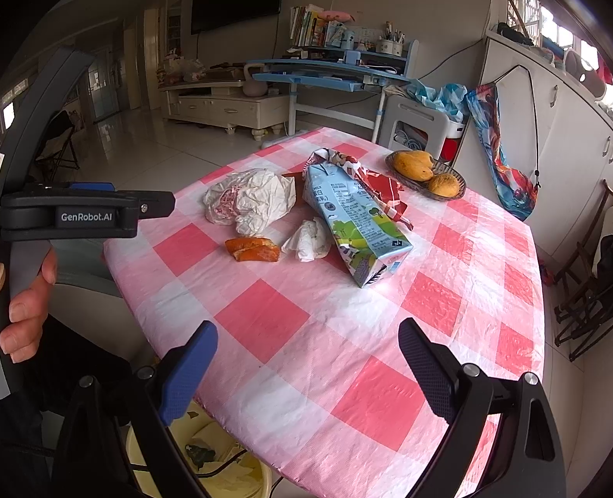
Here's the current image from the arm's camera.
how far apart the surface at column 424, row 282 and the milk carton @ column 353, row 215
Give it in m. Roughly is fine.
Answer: 0.10 m
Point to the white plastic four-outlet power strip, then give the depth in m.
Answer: White plastic four-outlet power strip not found
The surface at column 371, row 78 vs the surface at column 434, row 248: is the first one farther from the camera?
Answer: Yep
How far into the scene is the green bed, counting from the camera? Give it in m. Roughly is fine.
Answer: Not in this picture
